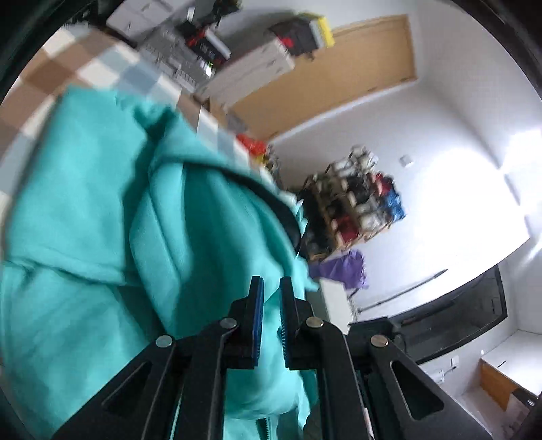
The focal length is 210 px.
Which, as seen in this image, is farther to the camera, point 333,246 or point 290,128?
point 290,128

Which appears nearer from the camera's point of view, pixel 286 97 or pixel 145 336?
pixel 145 336

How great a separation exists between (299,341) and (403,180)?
1.843 m

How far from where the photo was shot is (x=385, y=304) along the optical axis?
128.7 centimetres

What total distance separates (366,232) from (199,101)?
137.5 centimetres

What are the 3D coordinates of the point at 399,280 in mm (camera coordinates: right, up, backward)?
(954, -364, -1283)

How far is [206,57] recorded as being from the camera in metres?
0.786

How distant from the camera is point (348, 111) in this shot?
6.438ft

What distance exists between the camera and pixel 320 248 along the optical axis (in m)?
1.513

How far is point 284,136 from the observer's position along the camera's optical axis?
88.85 inches

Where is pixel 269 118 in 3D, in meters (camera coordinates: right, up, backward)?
(0.001, 1.185, -1.986)

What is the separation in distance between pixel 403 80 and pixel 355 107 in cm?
74.4

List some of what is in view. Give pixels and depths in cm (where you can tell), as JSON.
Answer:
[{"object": "teal sweatshirt", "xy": [85, 244]}, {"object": "tan wall panel", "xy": [339, 78], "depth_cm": 157.2}, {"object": "checked tablecloth", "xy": [102, 64]}, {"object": "purple cloth", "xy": [346, 271], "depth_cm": 135.5}, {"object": "shoe rack", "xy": [356, 203], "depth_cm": 140.5}]

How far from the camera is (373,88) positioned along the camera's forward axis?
5.449 feet

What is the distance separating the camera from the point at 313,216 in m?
1.629

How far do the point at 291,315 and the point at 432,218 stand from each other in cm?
172.0

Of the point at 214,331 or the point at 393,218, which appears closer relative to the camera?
the point at 214,331

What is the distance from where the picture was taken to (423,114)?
1.442 m
